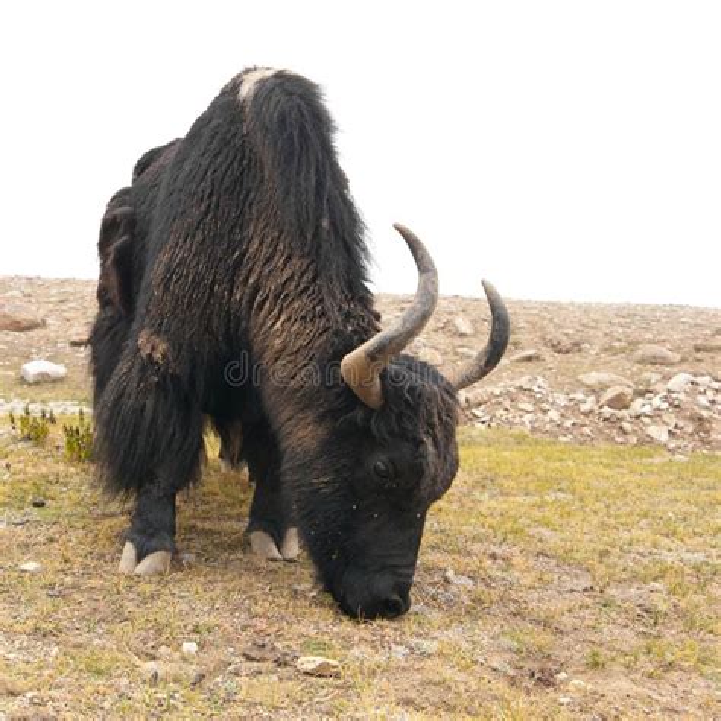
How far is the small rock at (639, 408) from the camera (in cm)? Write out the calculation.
Edges: (627, 409), (651, 409)
Physical size ≈ 33.6 cm
Size in the image = 651 - 627 = 24 px
Focal length ≈ 880 px
Distance = focal length · physical size / size in the image = 880 · 33.6 / 24 = 1232.0 cm
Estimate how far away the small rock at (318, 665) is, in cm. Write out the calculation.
Edges: (295, 666), (341, 668)
Physical size ≈ 18.5 cm
Size in the image = √((341 - 295)² + (668 - 666)²) = 46 px
Distance = focal length · physical size / size in the image = 880 · 18.5 / 46 = 353.9 cm
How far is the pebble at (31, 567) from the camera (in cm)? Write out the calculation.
Edges: (19, 567), (41, 567)
Physical size ≈ 11.7 cm
Size in the image = 41 - 19 = 22 px
Distance = focal length · physical size / size in the image = 880 · 11.7 / 22 = 468.0 cm
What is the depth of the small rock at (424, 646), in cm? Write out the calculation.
Edges: (408, 645), (437, 649)
Physical size ≈ 13.2 cm
Size in the image = √((437 - 408)² + (649 - 645)²) = 29 px
Distance = focal length · physical size / size in the image = 880 · 13.2 / 29 = 400.6 cm
